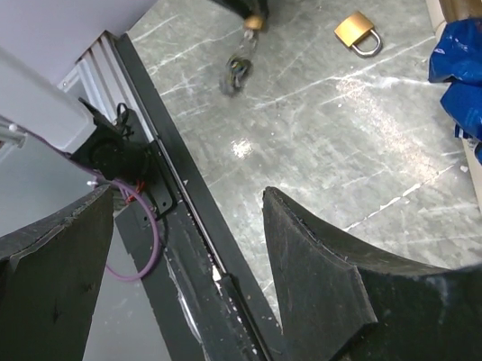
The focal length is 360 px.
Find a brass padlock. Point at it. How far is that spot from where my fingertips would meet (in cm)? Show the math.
Where the fingertips would meet: pixel (187, 194), depth ≈ 14.9 cm
Brass padlock: pixel (354, 30), depth ≈ 42.8 cm
Forward = object depth - fingertip depth = 42.8 - 14.9 = 27.9 cm
Right of the fingertips ≈ 19.3 cm
Down from the fingertips ≈ -16.4 cm
Distance = √(forward² + right² + down²) = √(27.9² + 19.3² + (-16.4)²) = 37.7 cm
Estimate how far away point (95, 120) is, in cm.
44.3
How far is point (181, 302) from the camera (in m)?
0.478
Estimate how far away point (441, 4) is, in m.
0.364
